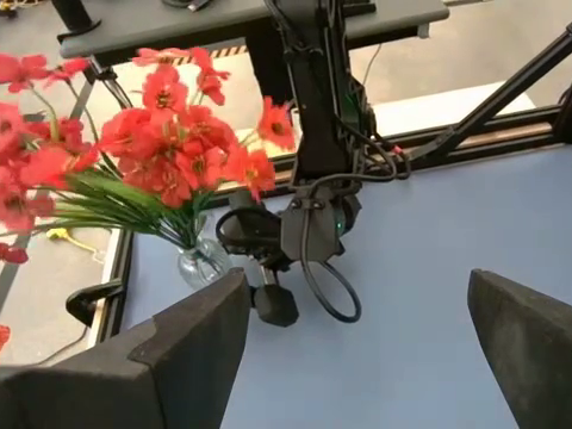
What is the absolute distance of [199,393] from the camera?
7.5cm

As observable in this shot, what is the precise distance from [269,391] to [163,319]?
429mm

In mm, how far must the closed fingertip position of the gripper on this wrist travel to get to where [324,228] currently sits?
295

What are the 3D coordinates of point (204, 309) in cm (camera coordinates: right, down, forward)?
(-1.6, 1.9, 8.1)

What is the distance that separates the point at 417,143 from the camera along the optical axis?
2.077 feet

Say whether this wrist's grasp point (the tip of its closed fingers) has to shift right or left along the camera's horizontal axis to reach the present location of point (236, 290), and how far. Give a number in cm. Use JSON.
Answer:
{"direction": "left", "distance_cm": 3.3}

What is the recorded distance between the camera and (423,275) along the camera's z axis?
50.6 centimetres

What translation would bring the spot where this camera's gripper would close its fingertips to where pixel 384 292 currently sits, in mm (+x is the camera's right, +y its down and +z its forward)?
(110, 84, 396)

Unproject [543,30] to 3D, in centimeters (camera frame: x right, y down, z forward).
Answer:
(154.6, -110.8, 215.7)

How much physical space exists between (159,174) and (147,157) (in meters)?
0.017

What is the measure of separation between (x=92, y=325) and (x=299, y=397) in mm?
309

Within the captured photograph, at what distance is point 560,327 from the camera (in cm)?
6.6

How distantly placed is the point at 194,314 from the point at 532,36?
2755mm

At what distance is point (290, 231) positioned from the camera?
0.396 m

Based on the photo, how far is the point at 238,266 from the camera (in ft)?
1.877

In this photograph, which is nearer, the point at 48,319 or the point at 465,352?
the point at 465,352

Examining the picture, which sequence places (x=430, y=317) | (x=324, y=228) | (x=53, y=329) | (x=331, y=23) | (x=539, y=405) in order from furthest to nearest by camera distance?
(x=53, y=329) > (x=430, y=317) > (x=324, y=228) > (x=331, y=23) > (x=539, y=405)

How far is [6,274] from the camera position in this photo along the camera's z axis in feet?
5.857

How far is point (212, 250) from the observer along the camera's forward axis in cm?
47.2

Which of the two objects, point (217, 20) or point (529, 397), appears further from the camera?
point (217, 20)

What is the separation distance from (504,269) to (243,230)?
0.347 meters

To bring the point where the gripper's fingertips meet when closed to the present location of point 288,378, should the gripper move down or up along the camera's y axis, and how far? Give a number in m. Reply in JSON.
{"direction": "down", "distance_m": 0.177}

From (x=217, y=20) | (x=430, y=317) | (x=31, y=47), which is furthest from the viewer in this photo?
(x=31, y=47)

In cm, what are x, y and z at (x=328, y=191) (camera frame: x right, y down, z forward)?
(4.7, -2.5, 42.3)

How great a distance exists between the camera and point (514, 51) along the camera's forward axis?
6.849 feet

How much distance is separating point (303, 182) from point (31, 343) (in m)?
1.569

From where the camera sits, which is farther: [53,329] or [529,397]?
[53,329]
